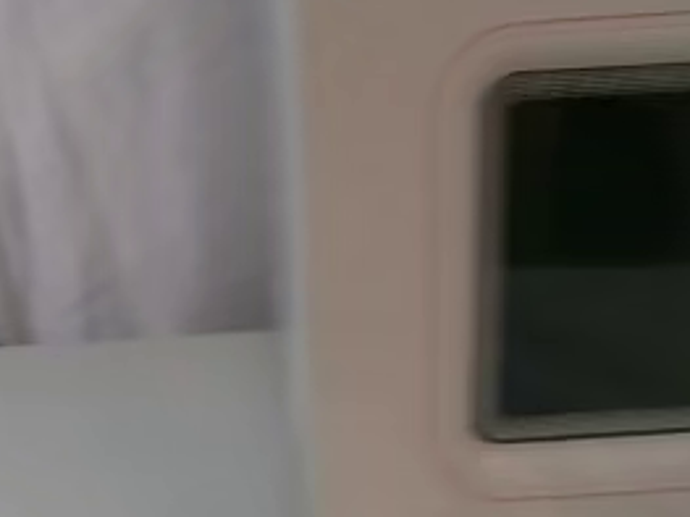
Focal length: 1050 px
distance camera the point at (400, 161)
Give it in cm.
31.1 cm.

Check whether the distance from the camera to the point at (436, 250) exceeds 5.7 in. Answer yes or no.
Yes.

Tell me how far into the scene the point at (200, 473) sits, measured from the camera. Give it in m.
0.479 m.

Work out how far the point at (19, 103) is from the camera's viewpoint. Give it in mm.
628 mm.

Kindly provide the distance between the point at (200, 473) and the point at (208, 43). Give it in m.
0.278 m.

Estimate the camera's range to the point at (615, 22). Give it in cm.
30.4 cm.

